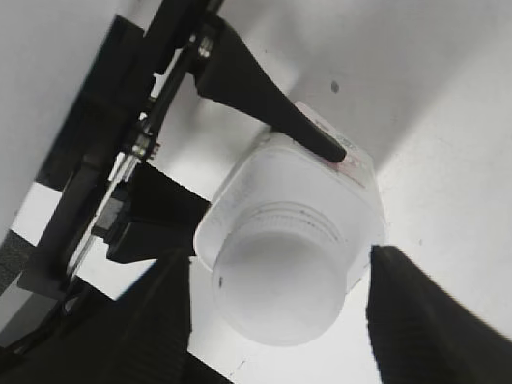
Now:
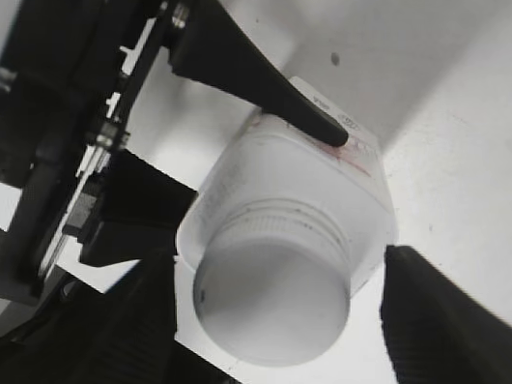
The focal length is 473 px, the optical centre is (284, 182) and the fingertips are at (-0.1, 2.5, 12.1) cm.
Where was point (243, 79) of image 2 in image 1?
[258, 100]
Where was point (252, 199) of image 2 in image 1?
[263, 202]
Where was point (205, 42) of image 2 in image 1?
[227, 67]
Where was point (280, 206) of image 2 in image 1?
[287, 208]
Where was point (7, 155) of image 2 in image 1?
[56, 160]
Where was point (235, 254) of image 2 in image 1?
[249, 246]
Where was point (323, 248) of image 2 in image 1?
[323, 242]
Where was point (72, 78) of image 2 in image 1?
[115, 98]
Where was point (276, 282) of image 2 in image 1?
[283, 270]
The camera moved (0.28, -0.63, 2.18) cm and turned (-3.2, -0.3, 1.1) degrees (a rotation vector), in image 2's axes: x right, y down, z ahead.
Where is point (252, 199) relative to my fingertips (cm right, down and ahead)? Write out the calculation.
Same point in image 1: (263, 202)
Lens distortion: small
Without the rotation = (263, 202) rotated by (3.2, 0.3, -1.1) degrees = (266, 176)
Shift in y = 176 − 199 = -23 px
Pixels from centre = 176 − 182 = -6 px
Depth = (focal length × move down − pixels from centre × move ahead) / shift = (473 × (-0.63) − (-6) × 2.18) / (-23) = (-297.99 − (-13.08)) / (-23) = -284.91 / (-23) = 12.4 cm
Right of the camera = (x − centre x) × depth / focal length = (252 − 284) × 12.4 / 473 = -0.8 cm
Down from the camera = (y − centre y) × depth / focal length = (199 − 182) × 12.4 / 473 = 0.4 cm
Offset = (right, down, depth) − fingertips = (-0.8, 0.4, 12.4) − (-0.1, 2.5, 12.1) = (-0.7, -2.1, 0.3) cm
Is that point where the fingertips would close? maybe
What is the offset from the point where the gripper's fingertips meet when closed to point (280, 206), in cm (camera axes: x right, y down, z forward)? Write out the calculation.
Same point in image 1: (287, 208)
Lens distortion: small
Without the rotation = (287, 208) rotated by (3.2, 0.3, -1.1) degrees = (290, 181)
Shift in y = 181 − 206 = -25 px
Pixels from centre = 181 − 182 = -1 px
Depth = (focal length × move down − pixels from centre × move ahead) / shift = (473 × (-0.63) − (-1) × 2.18) / (-25) = (-297.99 − (-2.18)) / (-25) = -295.81 / (-25) = 11.8 cm
Right of the camera = (x − centre x) × depth / focal length = (280 − 284) × 11.8 / 473 = -0.1 cm
Down from the camera = (y − centre y) × depth / focal length = (206 − 182) × 11.8 / 473 = 0.6 cm
Offset = (right, down, depth) − fingertips = (-0.1, 0.6, 11.8) − (-0.1, 2.5, 12.1) = (0.0, -1.9, -0.3) cm
Is that point where the fingertips would close? no
